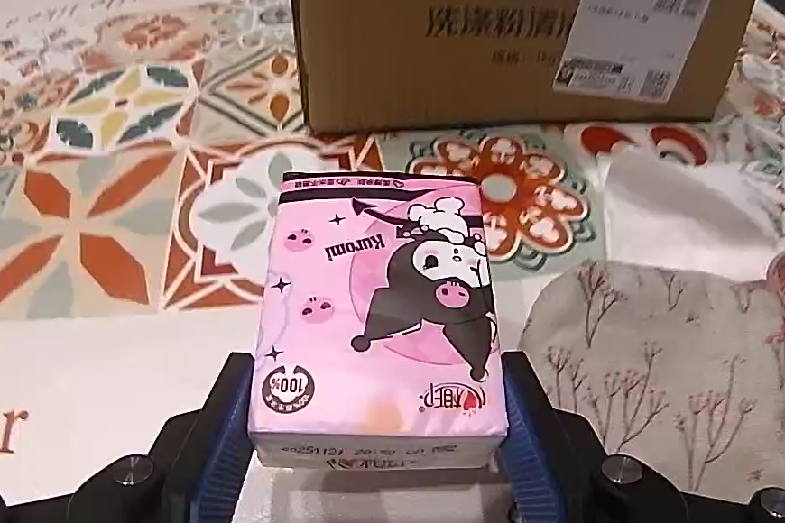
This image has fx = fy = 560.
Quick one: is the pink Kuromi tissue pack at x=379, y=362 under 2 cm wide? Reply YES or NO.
NO.
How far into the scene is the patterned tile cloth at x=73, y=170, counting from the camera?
23.9 cm.
